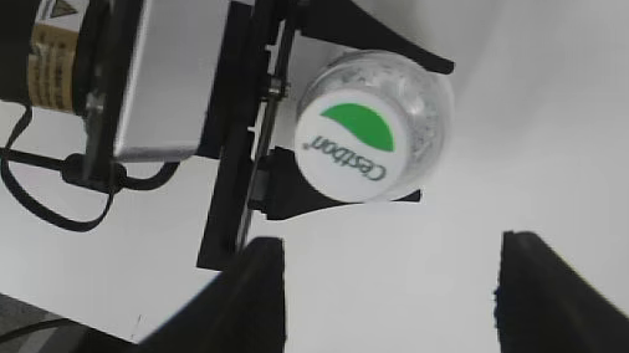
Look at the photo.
By how much, and which way, is the white cap off to the side of the gripper? Tell me briefly.
=> About 10 millimeters left.
By how much, and which way, is the bottle off to the side of the gripper? Tell me briefly.
=> About 4 millimeters left.
Determine if the end effector, advanced 20 millimeters along its pointing direction, would still be short of the white cap. Answer yes or no.
=> Yes
How far forward must the end effector still travel before its fingertips draw even with the bottle? Answer in a sentence.
=> The bottle is 51 millimeters ahead.
